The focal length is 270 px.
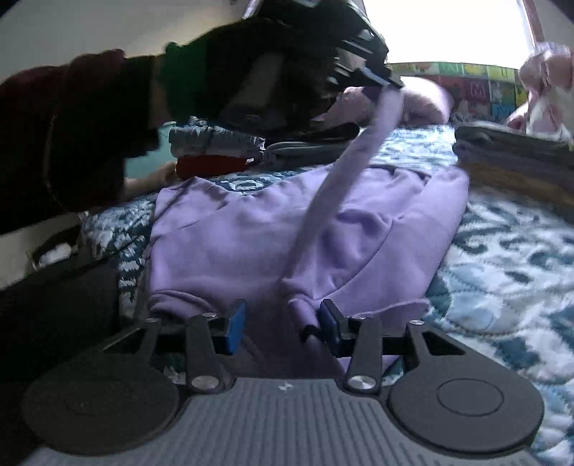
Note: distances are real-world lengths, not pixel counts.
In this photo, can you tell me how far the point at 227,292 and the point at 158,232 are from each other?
0.189 m

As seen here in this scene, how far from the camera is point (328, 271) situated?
197 mm

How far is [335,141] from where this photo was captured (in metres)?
0.558

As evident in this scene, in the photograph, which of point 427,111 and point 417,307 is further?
point 427,111

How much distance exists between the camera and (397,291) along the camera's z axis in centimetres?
16.5

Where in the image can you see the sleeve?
(344,172)

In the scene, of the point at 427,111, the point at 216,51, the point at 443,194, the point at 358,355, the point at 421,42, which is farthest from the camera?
the point at 421,42

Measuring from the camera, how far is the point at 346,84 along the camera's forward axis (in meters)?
0.242

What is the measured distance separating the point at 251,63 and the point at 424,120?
1.228m

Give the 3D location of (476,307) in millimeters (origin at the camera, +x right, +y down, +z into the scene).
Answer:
(134, 45, 149)

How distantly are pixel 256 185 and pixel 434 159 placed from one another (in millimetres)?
379

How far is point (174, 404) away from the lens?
4.6cm

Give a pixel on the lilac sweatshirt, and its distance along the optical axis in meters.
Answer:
[272,233], 0.274 meters

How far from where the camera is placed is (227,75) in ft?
0.482

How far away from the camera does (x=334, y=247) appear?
21.3 cm

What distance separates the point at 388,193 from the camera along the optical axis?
31.9 centimetres

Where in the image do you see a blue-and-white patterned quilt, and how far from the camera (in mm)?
(502, 272), 171 mm

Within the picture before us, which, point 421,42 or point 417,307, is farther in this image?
point 421,42

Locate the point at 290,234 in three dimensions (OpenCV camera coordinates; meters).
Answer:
(0.005, -0.008, 0.266)

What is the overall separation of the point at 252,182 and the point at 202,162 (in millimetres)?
214
